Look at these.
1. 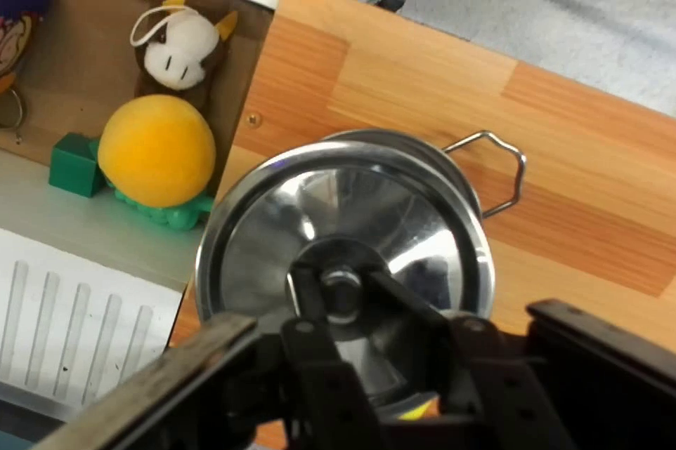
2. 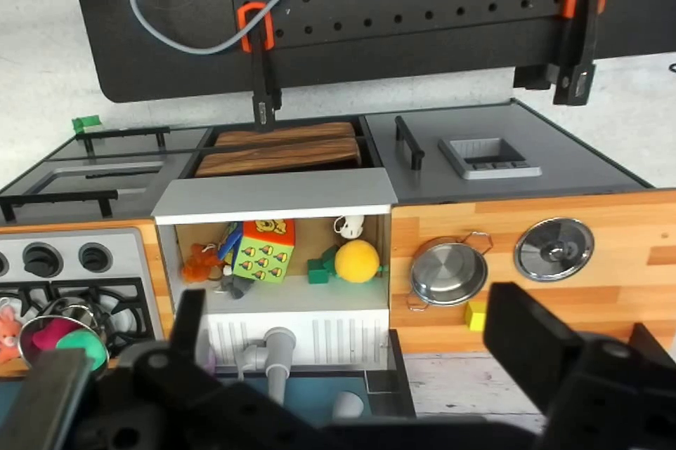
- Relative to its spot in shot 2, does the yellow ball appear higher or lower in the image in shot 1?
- higher
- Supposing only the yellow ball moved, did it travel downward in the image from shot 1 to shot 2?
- yes
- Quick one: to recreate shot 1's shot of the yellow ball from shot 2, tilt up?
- no
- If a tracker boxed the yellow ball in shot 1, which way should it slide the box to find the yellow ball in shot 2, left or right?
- right
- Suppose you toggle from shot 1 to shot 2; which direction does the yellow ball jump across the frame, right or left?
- right
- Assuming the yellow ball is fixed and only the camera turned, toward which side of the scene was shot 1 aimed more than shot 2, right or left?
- right
